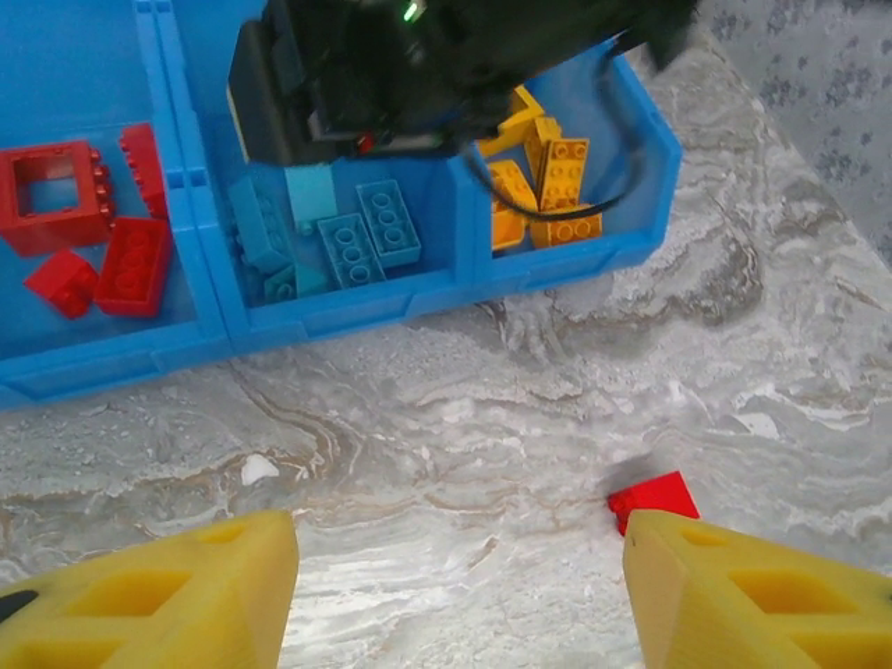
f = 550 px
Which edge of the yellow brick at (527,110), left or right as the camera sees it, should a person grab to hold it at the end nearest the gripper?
left
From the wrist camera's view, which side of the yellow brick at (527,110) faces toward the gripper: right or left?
left
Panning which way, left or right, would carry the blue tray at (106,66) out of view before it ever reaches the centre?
right
